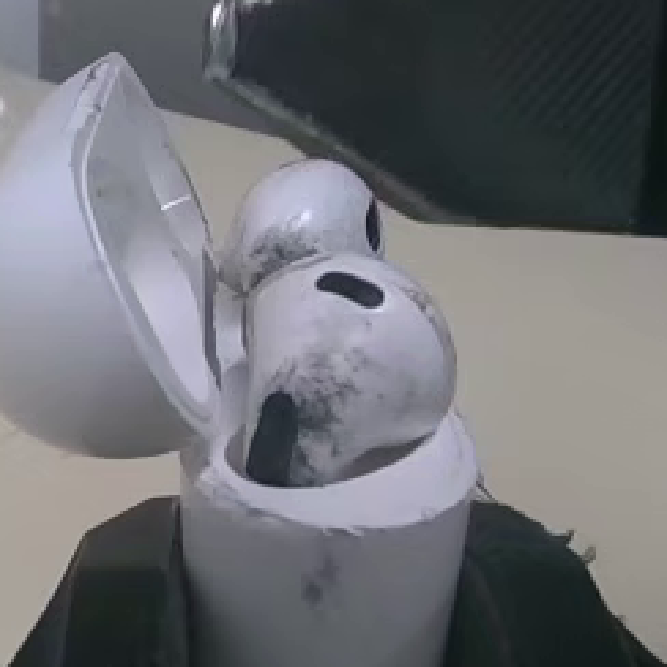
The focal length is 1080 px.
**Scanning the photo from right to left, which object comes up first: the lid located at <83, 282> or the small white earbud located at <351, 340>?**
the small white earbud

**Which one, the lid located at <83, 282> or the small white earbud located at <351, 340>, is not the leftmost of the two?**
the small white earbud

